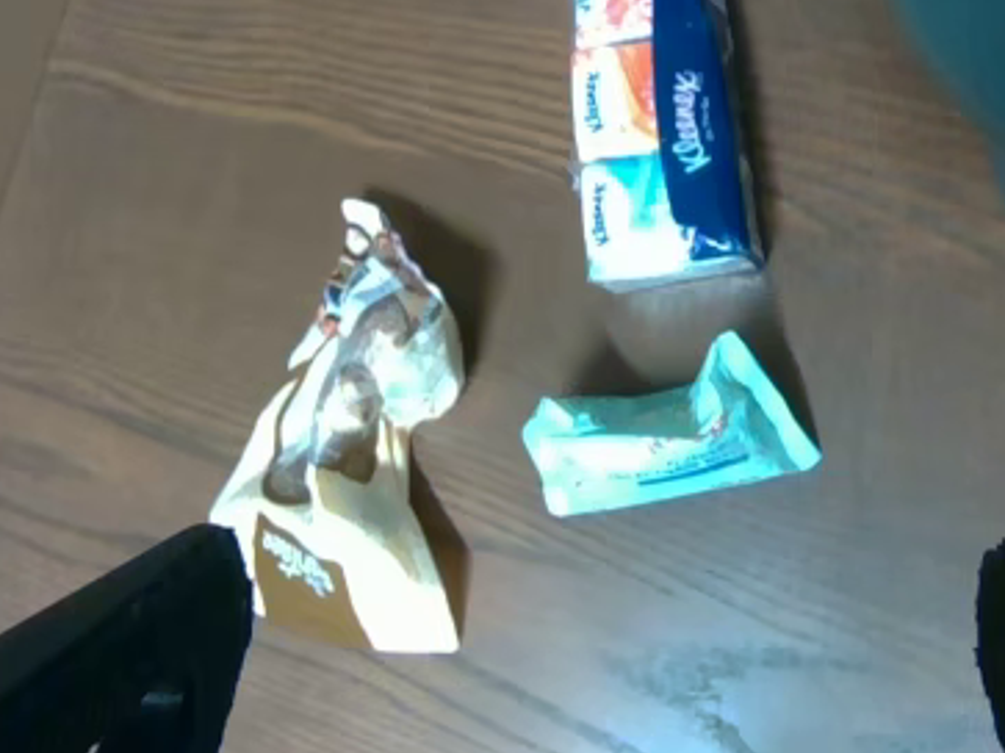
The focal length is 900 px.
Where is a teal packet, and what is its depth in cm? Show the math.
Location: (701, 438)
Edge pixels: (543, 479), (781, 396)
Size in pixels = √((781 - 543)² + (479 - 396)²) = 252 px
Physical size ≈ 11.3 cm
Depth = focal length · physical size / size in pixels = 900 · 11.3 / 252 = 40.4 cm
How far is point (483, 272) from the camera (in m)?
0.473
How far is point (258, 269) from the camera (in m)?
0.514
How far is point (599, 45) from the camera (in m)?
0.410
